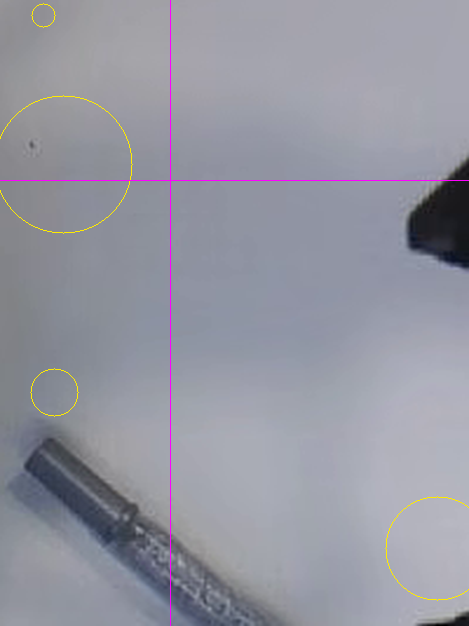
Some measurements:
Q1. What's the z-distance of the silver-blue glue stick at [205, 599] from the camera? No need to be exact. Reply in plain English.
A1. The camera sees the silver-blue glue stick at [205, 599] at a depth of 309 millimeters.

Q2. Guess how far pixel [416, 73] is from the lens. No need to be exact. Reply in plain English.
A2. Pixel [416, 73] is at a depth of 338 millimeters.

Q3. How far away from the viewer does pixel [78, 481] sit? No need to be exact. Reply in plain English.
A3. From the lens, pixel [78, 481] is about 310 millimeters away.

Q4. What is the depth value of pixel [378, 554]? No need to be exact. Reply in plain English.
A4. The camera is separated from pixel [378, 554] by 323 millimeters.

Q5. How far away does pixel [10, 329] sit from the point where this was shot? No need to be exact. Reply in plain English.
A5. From the viewpoint of this photo, pixel [10, 329] is 323 millimeters away.

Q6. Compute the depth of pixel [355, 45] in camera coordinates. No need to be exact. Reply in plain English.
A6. The camera is separated from pixel [355, 45] by 338 millimeters.

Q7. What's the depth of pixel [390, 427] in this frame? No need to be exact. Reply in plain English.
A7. Pixel [390, 427] sits 327 millimeters from the camera.

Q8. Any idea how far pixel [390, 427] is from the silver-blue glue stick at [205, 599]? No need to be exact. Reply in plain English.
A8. From pixel [390, 427] to the silver-blue glue stick at [205, 599] it is 72 millimeters.

